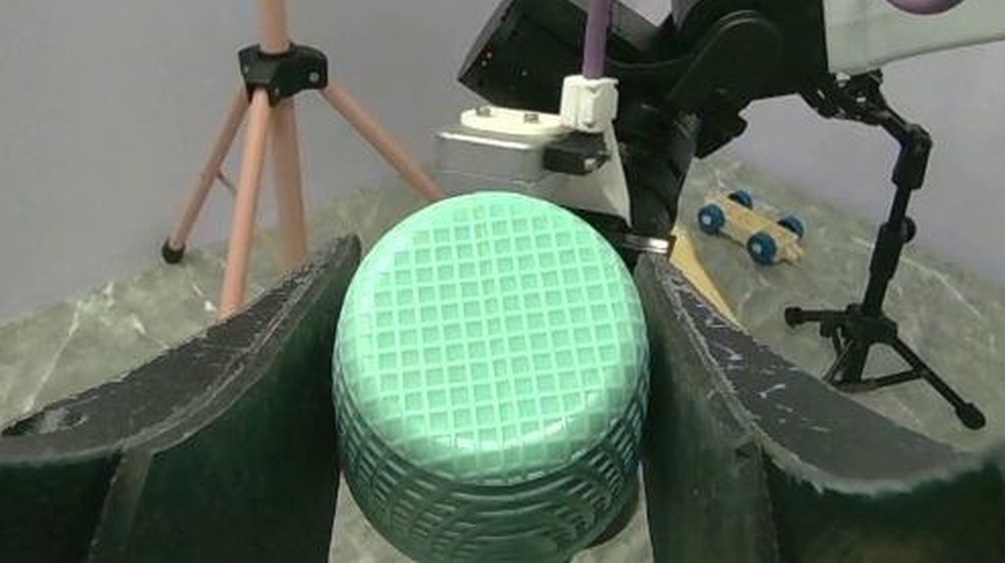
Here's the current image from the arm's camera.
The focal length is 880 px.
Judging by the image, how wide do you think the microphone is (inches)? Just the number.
1.7

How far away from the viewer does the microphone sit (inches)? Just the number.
3.9

